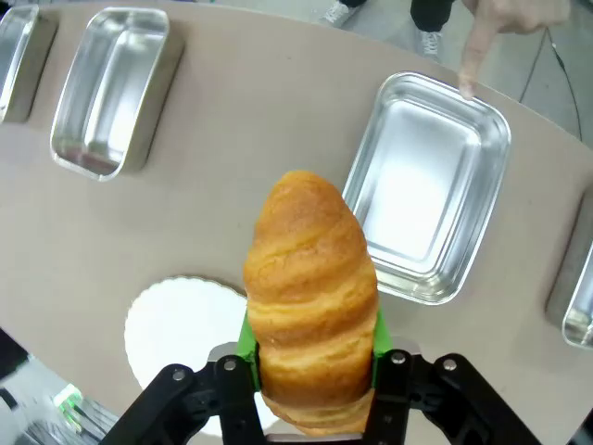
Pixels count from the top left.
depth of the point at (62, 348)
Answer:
Approx. 16.8 inches
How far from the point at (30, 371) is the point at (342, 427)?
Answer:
Approx. 30.6 inches
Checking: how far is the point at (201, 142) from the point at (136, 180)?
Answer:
Approx. 3.7 inches
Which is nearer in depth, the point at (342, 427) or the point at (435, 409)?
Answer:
The point at (435, 409)
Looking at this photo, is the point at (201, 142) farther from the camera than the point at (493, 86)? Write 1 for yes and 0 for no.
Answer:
0
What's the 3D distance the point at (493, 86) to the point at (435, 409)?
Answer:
Approx. 53.3 inches
